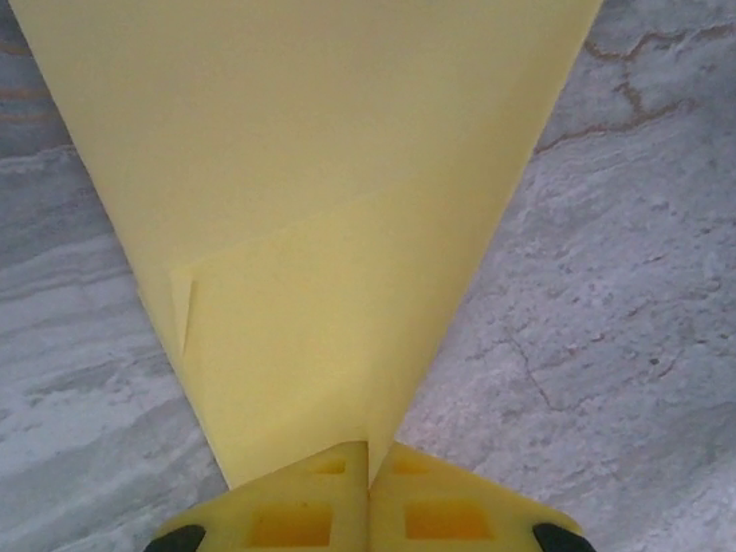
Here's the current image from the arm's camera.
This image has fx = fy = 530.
- the yellow paper near [326, 153] observed depth: 0.097 m
- the spot at pixel [318, 507] depth from viewpoint: 0.070 m
- farthest of the spot at pixel [35, 373] and the spot at pixel [481, 291]: the spot at pixel [481, 291]
- the spot at pixel [492, 286]-the spot at pixel [3, 460] closer to camera: the spot at pixel [3, 460]
